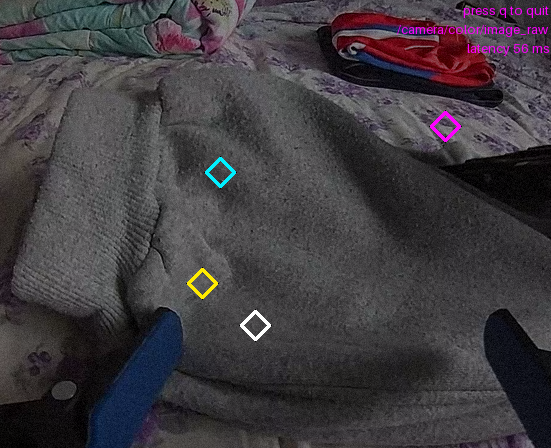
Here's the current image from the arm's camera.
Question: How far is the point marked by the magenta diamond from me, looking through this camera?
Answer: 0.349 meters

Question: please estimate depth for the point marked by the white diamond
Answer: 0.128 meters

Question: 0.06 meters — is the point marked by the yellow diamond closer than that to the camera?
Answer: no

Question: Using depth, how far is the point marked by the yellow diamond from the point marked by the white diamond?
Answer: 0.025 meters

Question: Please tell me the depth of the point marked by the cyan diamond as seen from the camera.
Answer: 0.146 meters

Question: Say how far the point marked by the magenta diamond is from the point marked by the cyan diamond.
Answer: 0.295 meters

